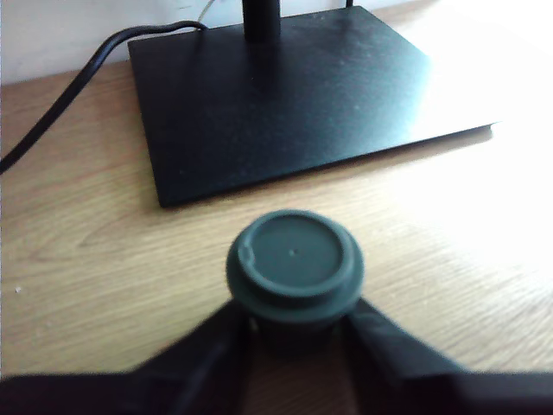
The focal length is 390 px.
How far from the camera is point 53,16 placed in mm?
258

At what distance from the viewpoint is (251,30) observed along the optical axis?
26.3cm

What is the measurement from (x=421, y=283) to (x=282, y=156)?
3.31 inches

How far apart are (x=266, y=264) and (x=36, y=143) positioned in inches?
7.28

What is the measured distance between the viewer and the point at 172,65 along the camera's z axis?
0.25 meters

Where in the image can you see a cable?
[60,103]

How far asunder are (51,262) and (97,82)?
6.30 inches

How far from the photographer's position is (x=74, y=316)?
137 millimetres

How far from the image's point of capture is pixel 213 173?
181mm

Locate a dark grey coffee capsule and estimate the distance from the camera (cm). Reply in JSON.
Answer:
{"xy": [293, 264], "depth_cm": 9.4}

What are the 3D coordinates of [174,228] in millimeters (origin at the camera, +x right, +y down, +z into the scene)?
(-43, 9, 166)

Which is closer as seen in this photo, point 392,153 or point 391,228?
point 391,228

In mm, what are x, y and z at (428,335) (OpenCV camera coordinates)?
(49, 41, 127)

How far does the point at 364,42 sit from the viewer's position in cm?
26.3

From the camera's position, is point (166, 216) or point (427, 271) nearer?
point (427, 271)

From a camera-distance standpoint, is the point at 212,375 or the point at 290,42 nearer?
the point at 212,375

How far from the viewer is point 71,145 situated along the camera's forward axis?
21.5 centimetres

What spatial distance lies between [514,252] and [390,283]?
0.05m

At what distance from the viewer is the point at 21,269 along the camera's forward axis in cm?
15.4
